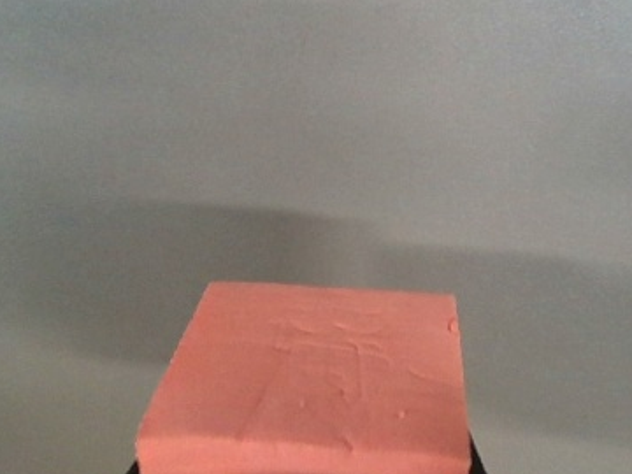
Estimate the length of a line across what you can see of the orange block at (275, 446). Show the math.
Physical span ≈ 5.9 cm
Edge pixels: (137, 446), (467, 446)
Span in pixels = 467 - 137 = 330 px
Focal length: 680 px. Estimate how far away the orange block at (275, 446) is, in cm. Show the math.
Depth = focal length · physical span / span in pixels = 680 · 5.9 / 330 = 12.2 cm
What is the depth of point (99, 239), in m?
0.260
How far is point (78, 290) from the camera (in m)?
0.268
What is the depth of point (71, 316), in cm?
27.2
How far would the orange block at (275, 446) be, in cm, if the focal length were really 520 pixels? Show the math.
Depth = focal length · physical span / span in pixels = 520 · 5.9 / 330 = 9.3 cm
